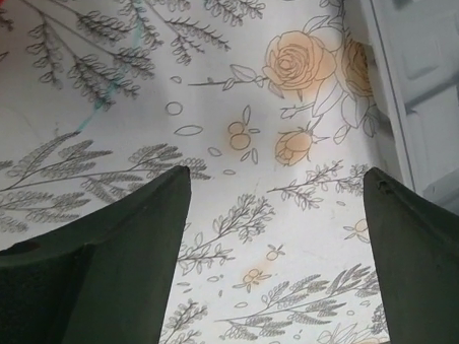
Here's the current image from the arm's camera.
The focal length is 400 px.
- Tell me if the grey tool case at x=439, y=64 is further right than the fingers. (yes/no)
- Yes.
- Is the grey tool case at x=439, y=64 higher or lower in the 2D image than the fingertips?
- Higher.
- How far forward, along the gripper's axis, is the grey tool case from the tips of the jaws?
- 6.8 cm.
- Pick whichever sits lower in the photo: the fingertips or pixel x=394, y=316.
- Pixel x=394, y=316.
